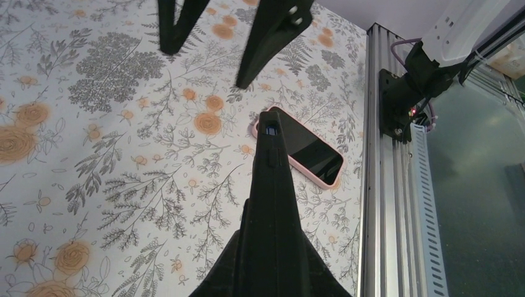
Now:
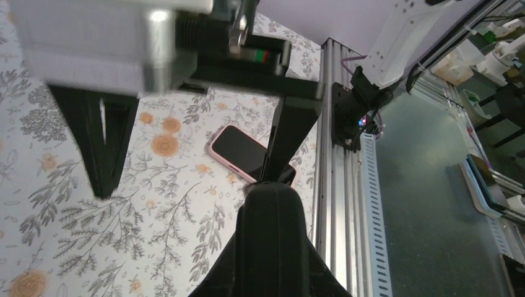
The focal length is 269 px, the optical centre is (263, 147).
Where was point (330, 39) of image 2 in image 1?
[376, 25]
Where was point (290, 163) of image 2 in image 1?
[337, 150]
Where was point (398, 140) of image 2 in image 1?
[451, 133]
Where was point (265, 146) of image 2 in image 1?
[310, 130]
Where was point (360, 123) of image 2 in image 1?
[410, 113]
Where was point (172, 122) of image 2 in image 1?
[215, 100]
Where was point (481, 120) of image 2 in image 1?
out of view
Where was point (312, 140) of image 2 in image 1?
[358, 128]
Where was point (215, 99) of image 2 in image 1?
[259, 79]
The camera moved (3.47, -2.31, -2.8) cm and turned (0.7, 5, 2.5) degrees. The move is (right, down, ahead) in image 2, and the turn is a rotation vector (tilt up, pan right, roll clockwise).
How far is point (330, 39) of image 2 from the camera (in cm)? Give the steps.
Same point in image 1: (376, 25)
Lens distortion: small
Corrected for the turn = (376, 25) rotated by (-0.7, -5, -2.5) degrees = (344, 28)
Shift in x = 344 - 330 = 14 px
Pixels from centre = 344 - 263 = 81 px
Depth = (focal length * move right - pixels from centre * move ahead) / shift = (269 * 3.47 - 81 * (-2.8)) / 14 = (933.43 - (-226.8)) / 14 = 1160.23 / 14 = 82.9 cm
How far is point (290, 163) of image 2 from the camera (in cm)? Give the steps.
Same point in image 1: (337, 150)
Lens distortion: small
Corrected for the turn = (337, 150) rotated by (-0.7, -5, -2.5) degrees = (312, 151)
Shift in x = 312 - 290 = 22 px
Pixels from centre = 312 - 263 = 49 px
Depth = (focal length * move right - pixels from centre * move ahead) / shift = (269 * 3.47 - 49 * (-2.8)) / 22 = (933.43 - (-137.2)) / 22 = 1070.63 / 22 = 48.7 cm
